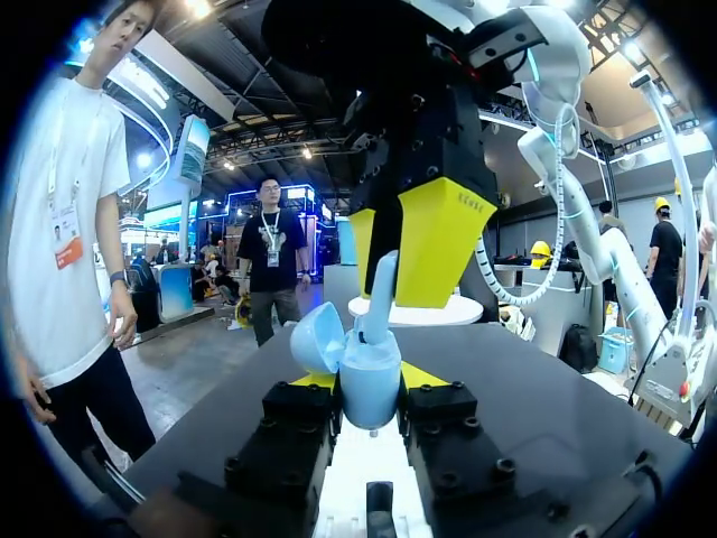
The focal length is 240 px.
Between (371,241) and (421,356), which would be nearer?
(371,241)

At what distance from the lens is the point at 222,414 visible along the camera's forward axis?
23.5cm

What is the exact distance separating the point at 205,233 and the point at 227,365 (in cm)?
489.9

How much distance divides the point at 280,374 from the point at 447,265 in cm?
40.9

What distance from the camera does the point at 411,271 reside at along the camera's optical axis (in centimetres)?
6.5

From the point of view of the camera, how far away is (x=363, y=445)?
212 millimetres

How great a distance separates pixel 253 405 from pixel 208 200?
721.2 centimetres

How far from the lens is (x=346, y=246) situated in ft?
5.22

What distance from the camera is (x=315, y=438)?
62 mm

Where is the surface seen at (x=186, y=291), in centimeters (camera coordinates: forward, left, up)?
(253.5, 251.9, -24.2)

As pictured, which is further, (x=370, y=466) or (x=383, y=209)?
(x=370, y=466)

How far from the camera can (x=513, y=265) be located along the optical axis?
96.54 inches

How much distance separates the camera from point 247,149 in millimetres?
4940

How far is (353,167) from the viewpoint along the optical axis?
19.605ft

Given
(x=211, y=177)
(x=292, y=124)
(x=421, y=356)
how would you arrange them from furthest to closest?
(x=211, y=177), (x=292, y=124), (x=421, y=356)

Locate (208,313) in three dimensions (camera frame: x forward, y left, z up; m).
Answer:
(2.869, 2.364, -0.573)

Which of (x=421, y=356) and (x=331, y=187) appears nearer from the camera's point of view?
(x=421, y=356)

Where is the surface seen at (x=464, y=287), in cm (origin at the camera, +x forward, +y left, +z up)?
(134.2, -57.2, -7.9)

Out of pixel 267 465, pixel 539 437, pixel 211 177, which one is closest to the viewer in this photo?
pixel 267 465

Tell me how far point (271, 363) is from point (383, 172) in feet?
1.47

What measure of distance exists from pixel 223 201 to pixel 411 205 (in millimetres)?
7319

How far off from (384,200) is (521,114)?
432.2 centimetres

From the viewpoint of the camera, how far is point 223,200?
18.590 ft
